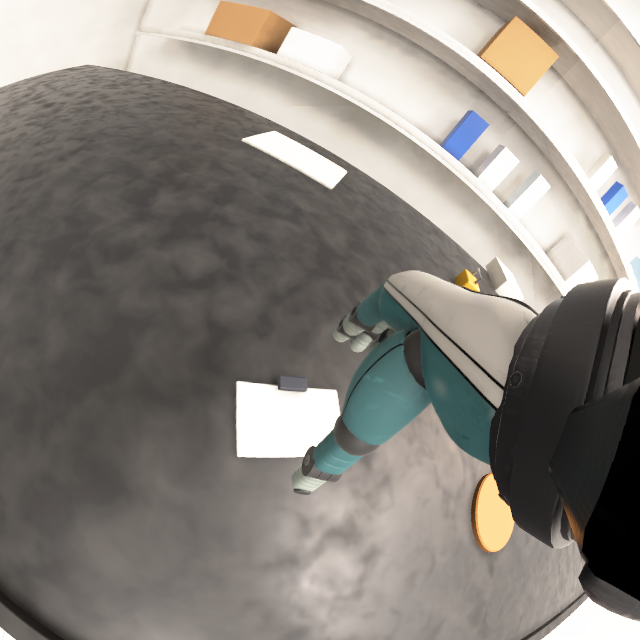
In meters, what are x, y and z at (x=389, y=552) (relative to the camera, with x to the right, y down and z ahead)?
(0.066, 0.220, 0.187)

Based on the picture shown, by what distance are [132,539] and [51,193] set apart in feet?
1.320

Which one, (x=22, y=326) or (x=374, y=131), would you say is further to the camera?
(x=374, y=131)

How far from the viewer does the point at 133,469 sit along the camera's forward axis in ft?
0.466

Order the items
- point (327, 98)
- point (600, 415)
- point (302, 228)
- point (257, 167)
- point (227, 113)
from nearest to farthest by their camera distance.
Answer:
1. point (600, 415)
2. point (302, 228)
3. point (257, 167)
4. point (227, 113)
5. point (327, 98)

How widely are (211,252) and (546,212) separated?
5.222ft

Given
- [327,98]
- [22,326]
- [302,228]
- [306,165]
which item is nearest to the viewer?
[22,326]

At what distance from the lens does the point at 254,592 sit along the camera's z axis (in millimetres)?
125

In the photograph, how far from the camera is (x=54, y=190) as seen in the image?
21.1cm

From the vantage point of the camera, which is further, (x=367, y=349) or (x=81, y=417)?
(x=367, y=349)

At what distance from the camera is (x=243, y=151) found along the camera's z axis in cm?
47.9

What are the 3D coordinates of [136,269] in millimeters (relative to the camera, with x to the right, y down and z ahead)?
(-185, -51, 229)

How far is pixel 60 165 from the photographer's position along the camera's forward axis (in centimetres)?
23.2

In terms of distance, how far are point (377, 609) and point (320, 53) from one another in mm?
1369

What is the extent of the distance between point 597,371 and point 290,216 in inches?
16.87

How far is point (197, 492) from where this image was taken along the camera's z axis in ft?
0.515

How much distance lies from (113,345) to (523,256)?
1.742 m

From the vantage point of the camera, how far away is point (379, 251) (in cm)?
48.3

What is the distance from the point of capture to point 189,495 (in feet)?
0.501

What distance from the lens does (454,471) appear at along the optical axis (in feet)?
0.913

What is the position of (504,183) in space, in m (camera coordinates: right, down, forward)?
(0.919, -0.680, 1.022)

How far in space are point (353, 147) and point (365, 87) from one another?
0.322 metres

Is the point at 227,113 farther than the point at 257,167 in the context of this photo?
Yes
